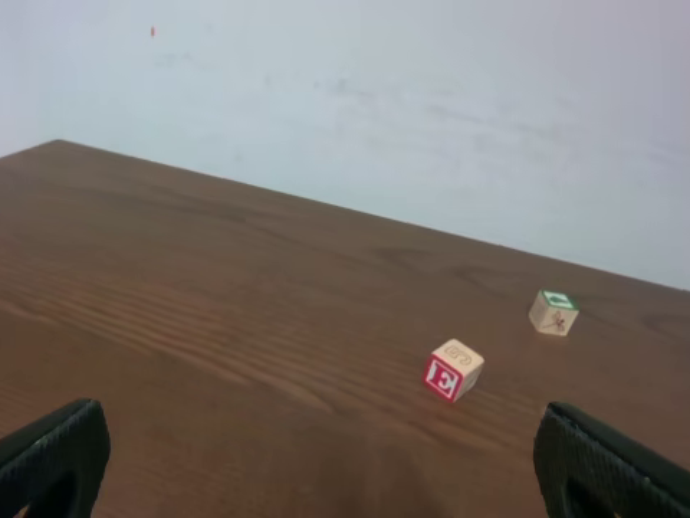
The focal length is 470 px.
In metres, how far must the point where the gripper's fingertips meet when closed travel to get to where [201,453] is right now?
0.22

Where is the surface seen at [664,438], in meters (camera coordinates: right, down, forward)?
(0.240, 0.135, 0.362)

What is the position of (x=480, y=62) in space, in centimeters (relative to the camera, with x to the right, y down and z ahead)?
(15.9, -23.1, 55.8)

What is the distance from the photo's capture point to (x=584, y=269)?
0.59 metres

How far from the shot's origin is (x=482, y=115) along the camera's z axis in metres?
0.58

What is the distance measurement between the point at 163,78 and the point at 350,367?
1.674 feet

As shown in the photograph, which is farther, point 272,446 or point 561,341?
point 561,341

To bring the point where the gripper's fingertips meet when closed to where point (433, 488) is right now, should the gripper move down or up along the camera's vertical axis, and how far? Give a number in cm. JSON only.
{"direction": "down", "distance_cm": 10.6}

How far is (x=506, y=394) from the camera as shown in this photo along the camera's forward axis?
372mm

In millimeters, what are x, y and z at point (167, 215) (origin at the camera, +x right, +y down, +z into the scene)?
(-207, -51, 532)

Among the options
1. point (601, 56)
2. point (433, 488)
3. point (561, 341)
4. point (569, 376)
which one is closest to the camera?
point (433, 488)

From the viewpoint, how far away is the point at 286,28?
1.914 ft

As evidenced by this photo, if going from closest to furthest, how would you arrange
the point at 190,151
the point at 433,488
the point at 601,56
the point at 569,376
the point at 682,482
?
the point at 682,482, the point at 433,488, the point at 569,376, the point at 601,56, the point at 190,151

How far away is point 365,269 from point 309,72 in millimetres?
280

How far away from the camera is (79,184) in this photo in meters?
0.56

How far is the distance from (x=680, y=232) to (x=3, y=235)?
2.506ft

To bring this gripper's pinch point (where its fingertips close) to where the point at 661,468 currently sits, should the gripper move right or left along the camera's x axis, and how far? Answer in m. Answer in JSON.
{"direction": "right", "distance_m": 0.052}

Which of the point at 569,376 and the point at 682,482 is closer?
the point at 682,482

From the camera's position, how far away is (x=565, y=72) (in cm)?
54.6

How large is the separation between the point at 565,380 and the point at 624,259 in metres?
0.30

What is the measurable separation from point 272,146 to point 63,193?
10.74 inches

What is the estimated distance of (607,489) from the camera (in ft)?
0.25

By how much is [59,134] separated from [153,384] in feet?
1.93

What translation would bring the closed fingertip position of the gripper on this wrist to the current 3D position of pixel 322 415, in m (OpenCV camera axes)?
(-0.009, 0.074, 0.226)

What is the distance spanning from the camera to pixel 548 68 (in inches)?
21.53

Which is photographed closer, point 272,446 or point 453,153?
point 272,446

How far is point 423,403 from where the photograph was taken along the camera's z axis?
348 millimetres
